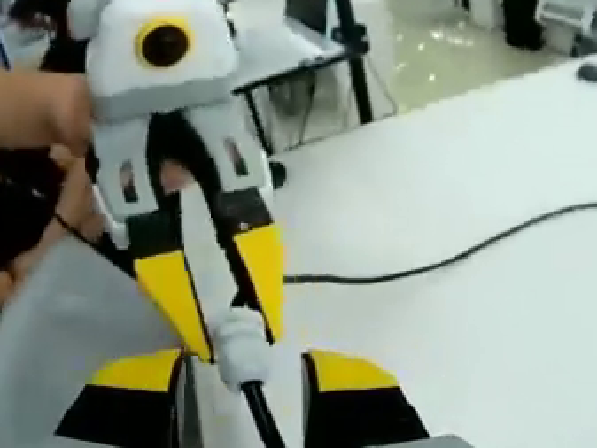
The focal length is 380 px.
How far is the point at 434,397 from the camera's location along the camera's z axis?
0.28 m

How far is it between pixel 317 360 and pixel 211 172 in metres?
0.12

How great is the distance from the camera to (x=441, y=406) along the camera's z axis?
271 mm

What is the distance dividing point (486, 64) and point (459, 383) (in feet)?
10.37

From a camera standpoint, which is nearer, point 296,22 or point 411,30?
point 296,22

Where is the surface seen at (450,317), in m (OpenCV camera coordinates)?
(0.149, 0.093, 0.336)

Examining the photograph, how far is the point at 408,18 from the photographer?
3.97 m

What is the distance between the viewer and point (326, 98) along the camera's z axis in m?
2.25

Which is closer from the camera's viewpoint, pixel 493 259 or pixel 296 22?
pixel 493 259

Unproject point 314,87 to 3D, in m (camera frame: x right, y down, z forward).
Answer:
(0.122, -0.871, 2.315)

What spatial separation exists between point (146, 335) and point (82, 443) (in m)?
0.33

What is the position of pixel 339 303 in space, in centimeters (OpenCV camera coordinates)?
(4.3, 8.2, 38.1)

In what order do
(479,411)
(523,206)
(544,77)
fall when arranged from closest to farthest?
(479,411)
(523,206)
(544,77)

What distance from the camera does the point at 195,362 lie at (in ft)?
1.17

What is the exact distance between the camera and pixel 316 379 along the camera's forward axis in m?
0.09

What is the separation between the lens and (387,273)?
39.8cm

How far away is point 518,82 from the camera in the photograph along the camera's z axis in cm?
68.7

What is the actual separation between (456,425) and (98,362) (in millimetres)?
310

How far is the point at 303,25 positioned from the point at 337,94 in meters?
1.60

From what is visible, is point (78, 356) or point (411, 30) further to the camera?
point (411, 30)

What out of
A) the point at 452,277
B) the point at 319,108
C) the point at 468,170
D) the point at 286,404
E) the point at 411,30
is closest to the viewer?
the point at 286,404

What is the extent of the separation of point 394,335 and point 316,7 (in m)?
0.53

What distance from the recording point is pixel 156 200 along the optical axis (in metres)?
0.16
